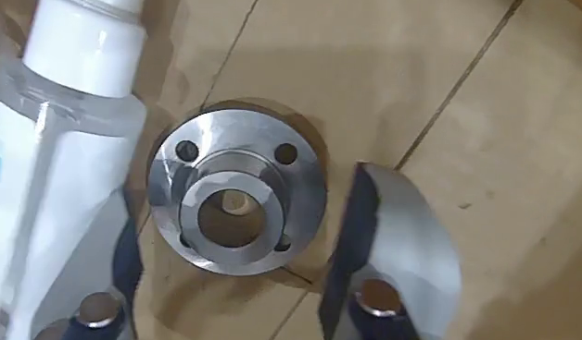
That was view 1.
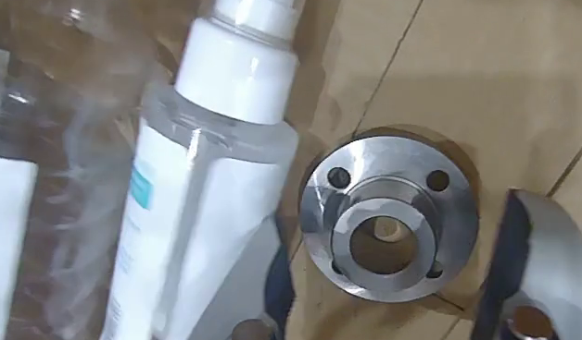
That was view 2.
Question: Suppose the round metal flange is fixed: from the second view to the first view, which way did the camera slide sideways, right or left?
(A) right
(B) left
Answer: A

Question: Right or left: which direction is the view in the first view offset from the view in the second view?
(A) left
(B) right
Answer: B

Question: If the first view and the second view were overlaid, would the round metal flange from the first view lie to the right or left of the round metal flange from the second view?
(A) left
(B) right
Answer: A

